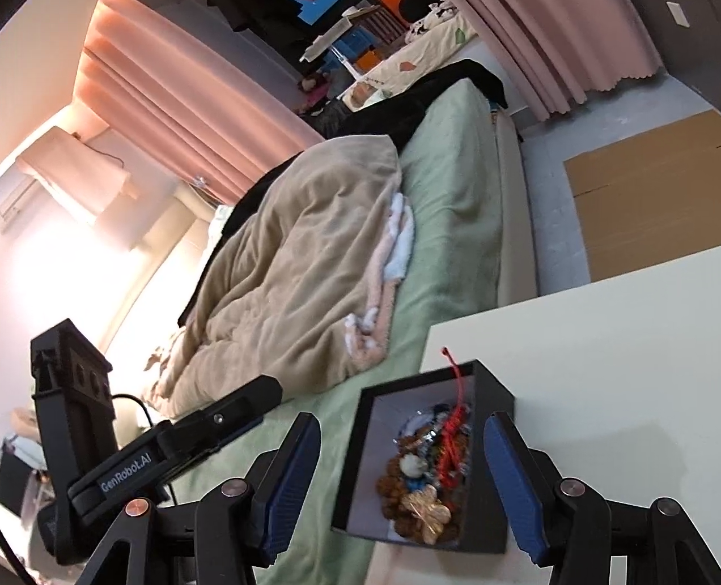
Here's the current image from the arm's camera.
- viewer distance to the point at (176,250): 214.8cm
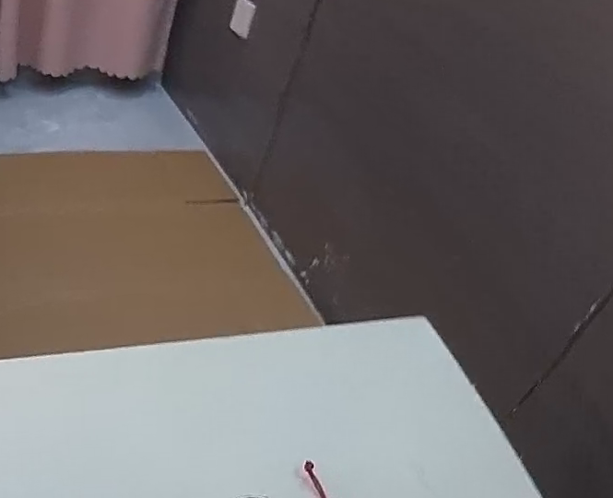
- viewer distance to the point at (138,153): 133.3cm
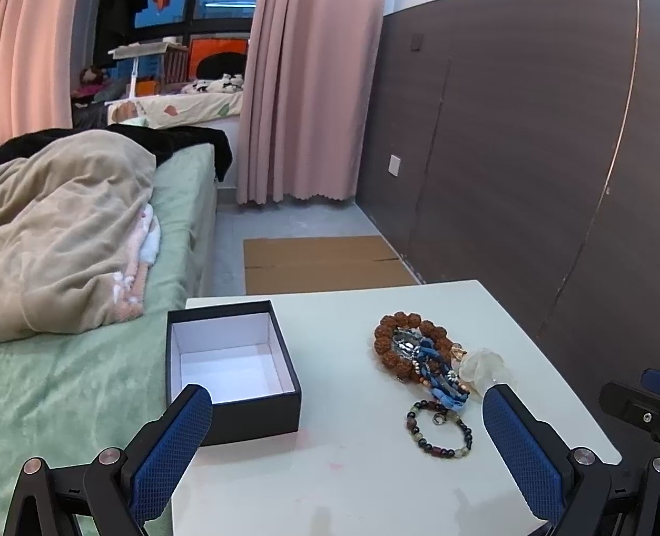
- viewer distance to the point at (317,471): 22.5cm
